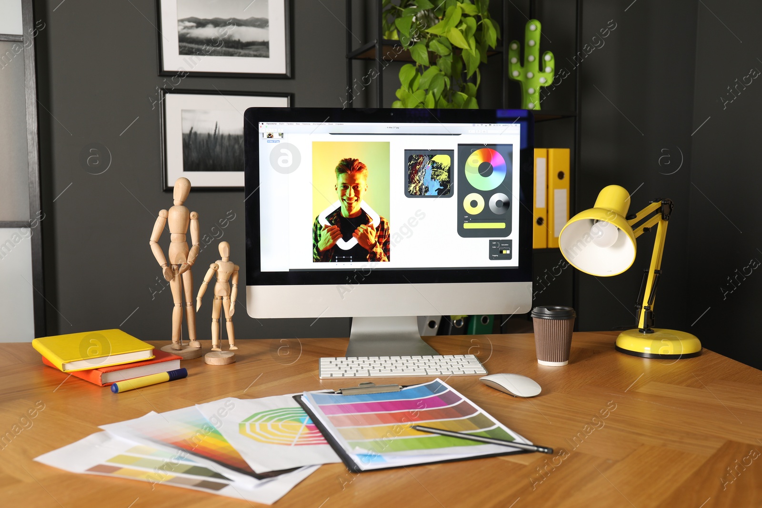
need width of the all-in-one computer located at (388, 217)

Roughly 1.9 feet.

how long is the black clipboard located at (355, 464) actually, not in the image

Roughly 1.1 feet.

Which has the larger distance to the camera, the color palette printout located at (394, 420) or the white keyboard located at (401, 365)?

The white keyboard.

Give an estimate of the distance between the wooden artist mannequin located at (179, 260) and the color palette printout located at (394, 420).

Roughly 2.0 feet.

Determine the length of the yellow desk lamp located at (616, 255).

Roughly 1.2 feet.

